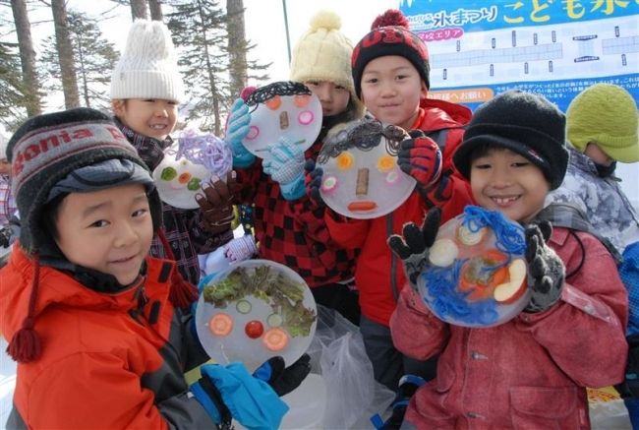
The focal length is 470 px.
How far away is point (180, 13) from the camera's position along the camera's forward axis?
930cm

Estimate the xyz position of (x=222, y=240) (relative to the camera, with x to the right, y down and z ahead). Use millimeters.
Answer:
(-377, 99, 1811)

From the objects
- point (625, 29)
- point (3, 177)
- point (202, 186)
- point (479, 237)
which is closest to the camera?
point (479, 237)

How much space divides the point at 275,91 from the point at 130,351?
1.00 meters

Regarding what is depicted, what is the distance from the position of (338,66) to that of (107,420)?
4.44 ft

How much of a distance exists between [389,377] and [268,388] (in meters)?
0.60

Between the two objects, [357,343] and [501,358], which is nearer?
[501,358]

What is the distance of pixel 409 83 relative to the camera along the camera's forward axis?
155cm

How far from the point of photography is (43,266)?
3.44ft

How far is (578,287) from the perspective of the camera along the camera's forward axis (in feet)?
3.60

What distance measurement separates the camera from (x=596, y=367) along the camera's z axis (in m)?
1.06

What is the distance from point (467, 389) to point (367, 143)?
2.43ft

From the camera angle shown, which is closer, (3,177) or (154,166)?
(154,166)

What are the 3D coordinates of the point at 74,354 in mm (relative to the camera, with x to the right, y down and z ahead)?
(-499, 284, 946)

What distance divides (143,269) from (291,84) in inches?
32.0

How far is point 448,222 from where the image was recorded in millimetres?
1118

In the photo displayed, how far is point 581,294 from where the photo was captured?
40.9 inches

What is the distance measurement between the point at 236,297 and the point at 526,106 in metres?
1.04

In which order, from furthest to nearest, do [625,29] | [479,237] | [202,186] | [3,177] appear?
[3,177]
[625,29]
[202,186]
[479,237]

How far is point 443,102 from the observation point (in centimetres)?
180

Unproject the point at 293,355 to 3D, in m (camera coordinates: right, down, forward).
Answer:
(-0.08, 0.45, 1.50)

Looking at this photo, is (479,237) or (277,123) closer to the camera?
(479,237)

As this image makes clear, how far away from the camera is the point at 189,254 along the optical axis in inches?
70.1
